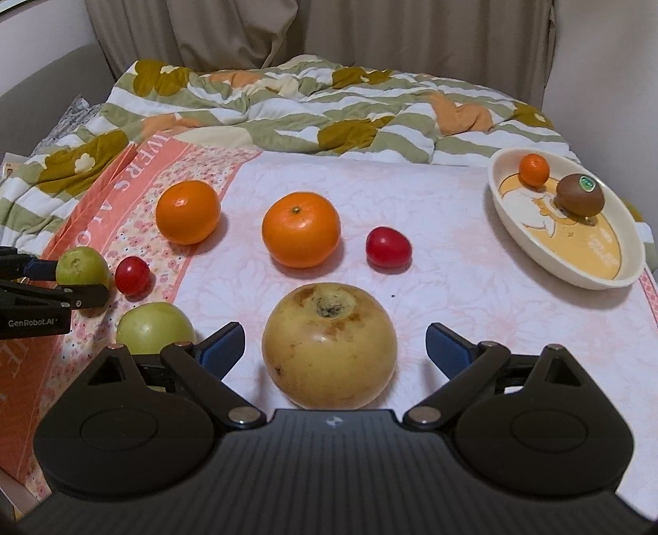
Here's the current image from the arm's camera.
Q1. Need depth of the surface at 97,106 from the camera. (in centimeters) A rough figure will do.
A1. 94 cm

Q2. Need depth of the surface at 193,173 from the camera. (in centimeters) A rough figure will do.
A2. 33 cm

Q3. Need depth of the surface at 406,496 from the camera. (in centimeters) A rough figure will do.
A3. 4 cm

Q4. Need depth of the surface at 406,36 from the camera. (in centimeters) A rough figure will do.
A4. 106 cm

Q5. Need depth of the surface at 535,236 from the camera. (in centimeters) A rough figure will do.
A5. 24 cm

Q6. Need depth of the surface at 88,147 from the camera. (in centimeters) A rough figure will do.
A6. 69 cm

